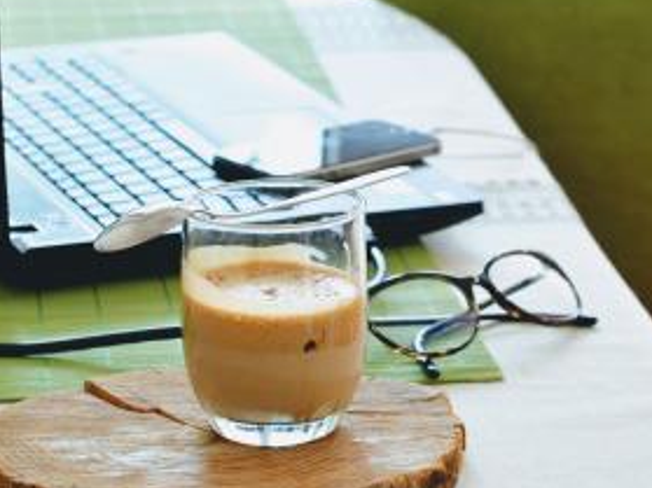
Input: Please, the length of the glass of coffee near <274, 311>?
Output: 0.4 ft
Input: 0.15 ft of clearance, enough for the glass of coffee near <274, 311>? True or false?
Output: false
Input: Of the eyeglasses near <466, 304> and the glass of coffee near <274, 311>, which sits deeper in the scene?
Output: the eyeglasses
